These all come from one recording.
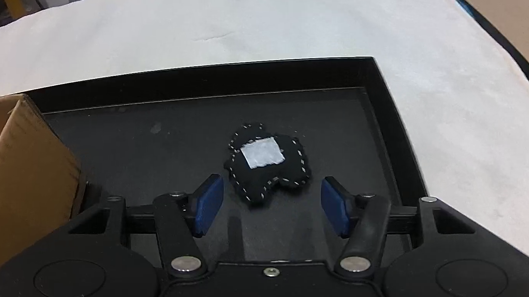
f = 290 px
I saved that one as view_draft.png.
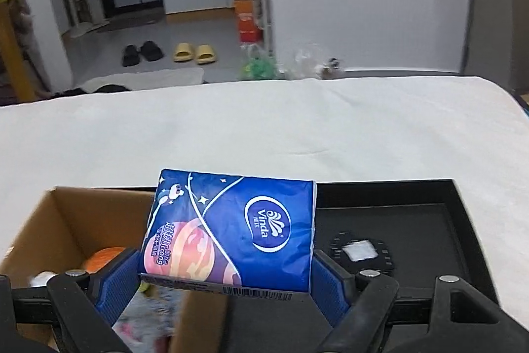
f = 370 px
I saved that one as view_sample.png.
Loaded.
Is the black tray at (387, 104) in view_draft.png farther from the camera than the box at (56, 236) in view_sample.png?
no

